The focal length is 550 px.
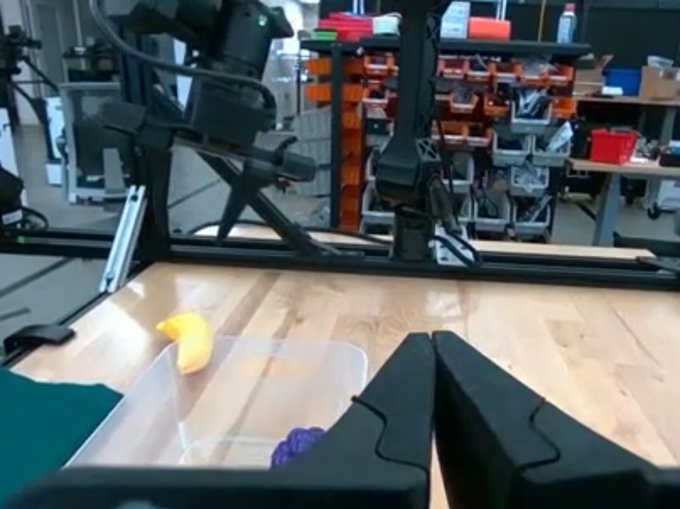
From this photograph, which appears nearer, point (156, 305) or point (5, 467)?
point (5, 467)

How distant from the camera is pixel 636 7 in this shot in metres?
3.395

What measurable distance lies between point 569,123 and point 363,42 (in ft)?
3.133

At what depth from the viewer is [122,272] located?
2.273ft

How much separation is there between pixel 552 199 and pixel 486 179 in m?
0.287

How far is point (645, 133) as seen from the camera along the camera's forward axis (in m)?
3.403

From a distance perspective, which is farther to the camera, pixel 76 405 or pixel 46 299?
pixel 46 299

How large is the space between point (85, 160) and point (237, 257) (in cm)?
289.2

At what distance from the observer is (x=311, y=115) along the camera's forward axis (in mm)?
2764

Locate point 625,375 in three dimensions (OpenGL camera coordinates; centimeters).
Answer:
(26.7, -11.3, -49.2)

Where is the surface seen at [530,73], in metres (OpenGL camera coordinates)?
(0.747, 0.709, -2.100)

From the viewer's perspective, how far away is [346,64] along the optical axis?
2.555 metres

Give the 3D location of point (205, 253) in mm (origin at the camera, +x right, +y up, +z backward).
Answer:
(-182, 1, -763)

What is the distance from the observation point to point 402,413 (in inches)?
2.73

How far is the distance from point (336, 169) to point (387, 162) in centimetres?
208.5

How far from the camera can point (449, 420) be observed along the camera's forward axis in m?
0.083

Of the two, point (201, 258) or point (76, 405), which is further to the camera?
point (201, 258)

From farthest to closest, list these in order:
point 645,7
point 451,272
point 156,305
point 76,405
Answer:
point 645,7, point 451,272, point 156,305, point 76,405

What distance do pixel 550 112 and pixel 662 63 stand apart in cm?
178.0

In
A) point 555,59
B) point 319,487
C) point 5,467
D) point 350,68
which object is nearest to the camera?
point 319,487

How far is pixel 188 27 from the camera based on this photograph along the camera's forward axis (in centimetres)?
43.5

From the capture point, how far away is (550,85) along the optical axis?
208.9 centimetres

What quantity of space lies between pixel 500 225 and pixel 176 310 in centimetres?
184.7
